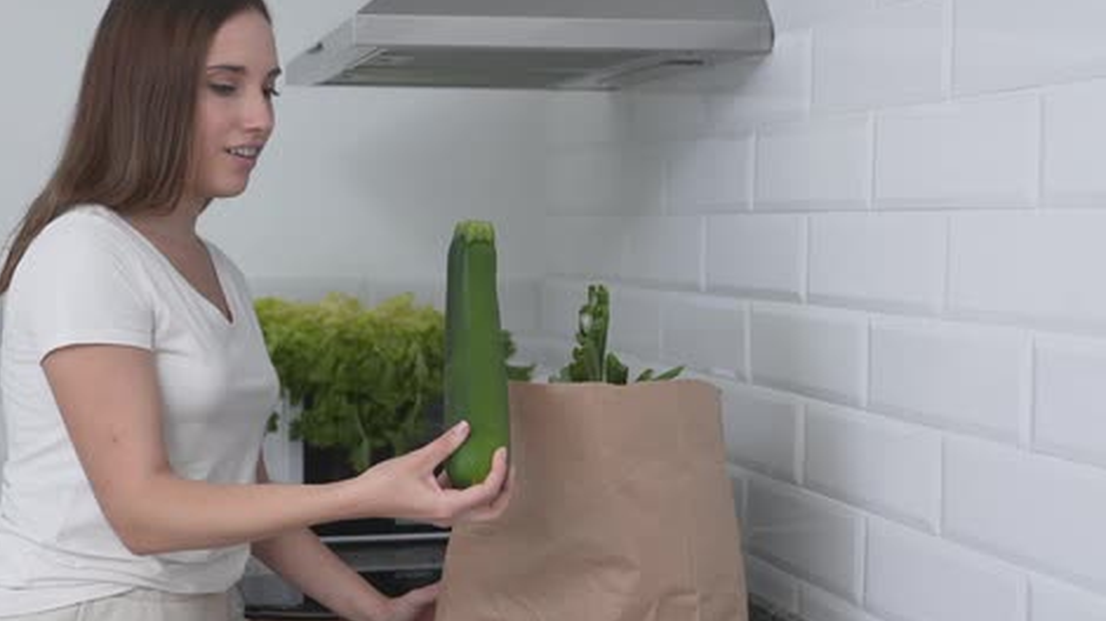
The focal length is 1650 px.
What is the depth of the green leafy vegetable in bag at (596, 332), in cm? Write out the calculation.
Edge pixels: (559, 370), (684, 370)
Physical size ≈ 11.0 cm
Size in pixels = 684 − 559 = 125 px
Distance = focal length × physical size / size in pixels = 1650 × 11.0 / 125 = 145.2 cm
